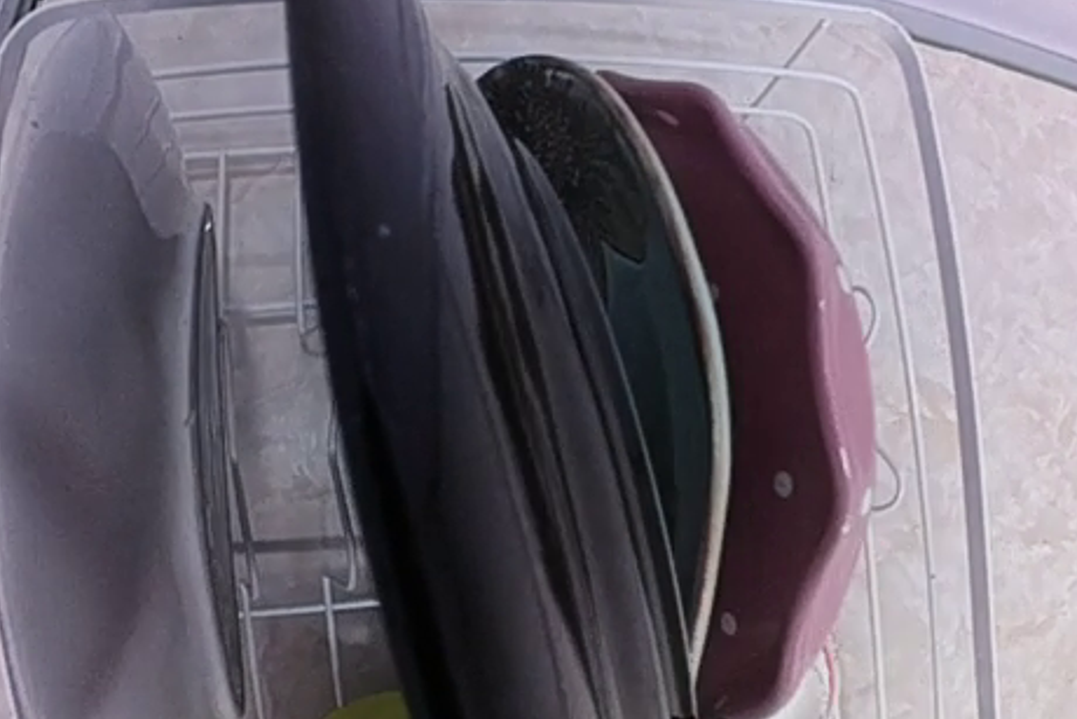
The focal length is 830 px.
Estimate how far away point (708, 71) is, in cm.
38.0
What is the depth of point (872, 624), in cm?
36.5
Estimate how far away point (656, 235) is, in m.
0.155
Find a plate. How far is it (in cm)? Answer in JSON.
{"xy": [790, 324], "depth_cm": 16.2}
